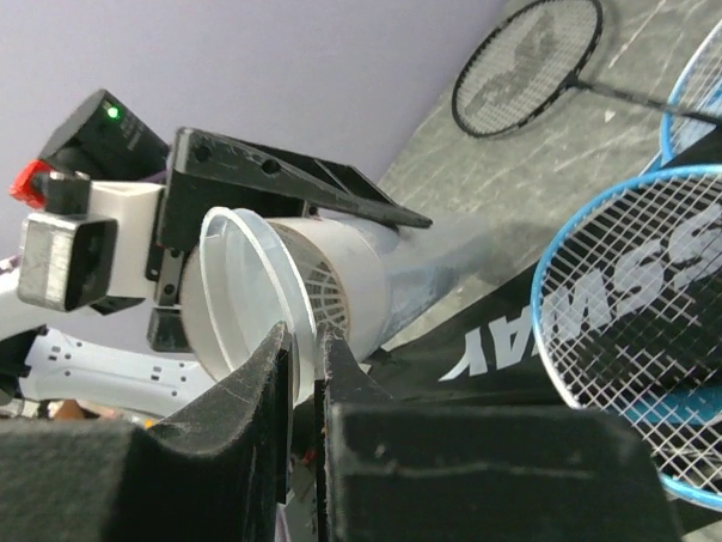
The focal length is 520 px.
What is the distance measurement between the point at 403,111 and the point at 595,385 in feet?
1.83

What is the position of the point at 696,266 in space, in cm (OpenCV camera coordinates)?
(22.2, -0.3, 35.5)

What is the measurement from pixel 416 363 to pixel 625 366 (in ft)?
0.66

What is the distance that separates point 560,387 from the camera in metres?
0.38

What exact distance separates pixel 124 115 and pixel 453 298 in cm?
37.7

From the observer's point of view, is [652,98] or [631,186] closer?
[631,186]

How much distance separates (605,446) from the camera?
0.04m

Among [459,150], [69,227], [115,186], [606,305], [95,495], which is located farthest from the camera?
[459,150]

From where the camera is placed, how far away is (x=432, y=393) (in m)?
0.47

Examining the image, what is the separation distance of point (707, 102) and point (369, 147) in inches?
18.79

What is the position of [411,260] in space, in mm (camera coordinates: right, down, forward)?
(23, -5, 239)

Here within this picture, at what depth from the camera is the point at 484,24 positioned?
78.6 centimetres

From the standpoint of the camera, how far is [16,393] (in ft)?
1.61

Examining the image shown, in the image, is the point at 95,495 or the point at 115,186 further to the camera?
the point at 115,186

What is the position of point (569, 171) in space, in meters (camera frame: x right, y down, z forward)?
(0.204, -0.097, 0.520)

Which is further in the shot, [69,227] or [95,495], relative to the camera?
[69,227]

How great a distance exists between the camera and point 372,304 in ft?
0.62

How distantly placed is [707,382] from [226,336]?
29.0cm

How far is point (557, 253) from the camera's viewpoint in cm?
43.6

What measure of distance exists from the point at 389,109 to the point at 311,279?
0.68m

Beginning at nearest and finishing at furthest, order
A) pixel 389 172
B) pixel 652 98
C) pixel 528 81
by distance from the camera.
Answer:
pixel 652 98, pixel 528 81, pixel 389 172

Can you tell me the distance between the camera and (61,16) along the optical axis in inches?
24.17

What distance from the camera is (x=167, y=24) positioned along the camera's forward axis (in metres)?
0.66
